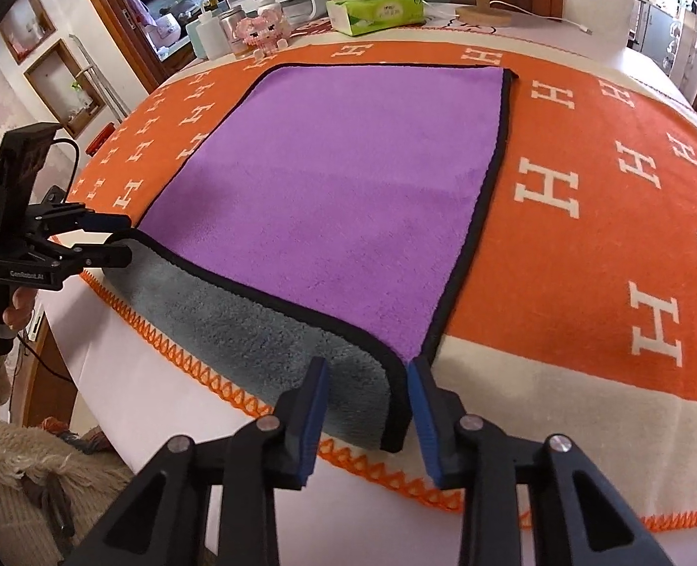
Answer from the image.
which farther the surface at (328, 69) or the orange H-patterned blanket at (589, 242) ... The surface at (328, 69)
pixel of the purple towel ... (337, 183)
